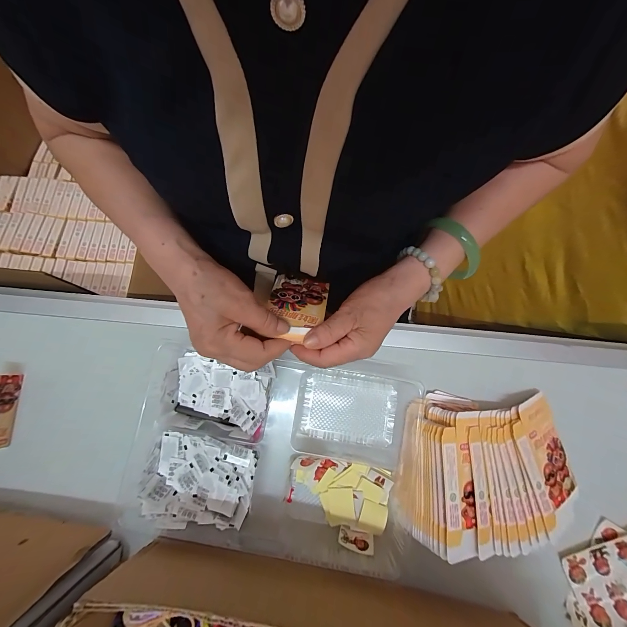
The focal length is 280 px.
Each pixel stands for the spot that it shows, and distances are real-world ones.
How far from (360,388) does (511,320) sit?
507 mm

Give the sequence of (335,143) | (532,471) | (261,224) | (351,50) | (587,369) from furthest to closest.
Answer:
(587,369) > (532,471) > (261,224) > (335,143) > (351,50)

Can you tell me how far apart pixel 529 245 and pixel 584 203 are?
0.395 feet

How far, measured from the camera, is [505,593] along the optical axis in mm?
328

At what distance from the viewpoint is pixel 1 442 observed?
34.9cm

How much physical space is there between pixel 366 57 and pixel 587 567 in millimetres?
558

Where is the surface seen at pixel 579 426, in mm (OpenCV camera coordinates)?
(399, 169, 419)

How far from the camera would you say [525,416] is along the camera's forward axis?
0.334m

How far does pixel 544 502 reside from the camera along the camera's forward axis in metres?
0.312

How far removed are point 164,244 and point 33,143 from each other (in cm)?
82.0

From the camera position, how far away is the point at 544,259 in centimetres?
60.7

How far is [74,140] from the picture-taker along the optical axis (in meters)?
0.281

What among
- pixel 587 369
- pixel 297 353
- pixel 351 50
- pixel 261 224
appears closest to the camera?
pixel 351 50

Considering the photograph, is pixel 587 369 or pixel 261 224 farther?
pixel 587 369

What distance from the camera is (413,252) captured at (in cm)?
27.8

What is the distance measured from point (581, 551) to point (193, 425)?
0.486 m

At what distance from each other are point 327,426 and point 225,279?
0.232 metres

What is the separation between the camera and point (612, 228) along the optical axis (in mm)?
493

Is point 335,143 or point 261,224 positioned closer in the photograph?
point 335,143

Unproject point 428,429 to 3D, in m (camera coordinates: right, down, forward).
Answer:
(0.133, 0.136, 0.325)

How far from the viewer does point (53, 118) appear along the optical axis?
10.44 inches

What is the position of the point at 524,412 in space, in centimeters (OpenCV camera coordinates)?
(25.5, 12.0, 33.7)
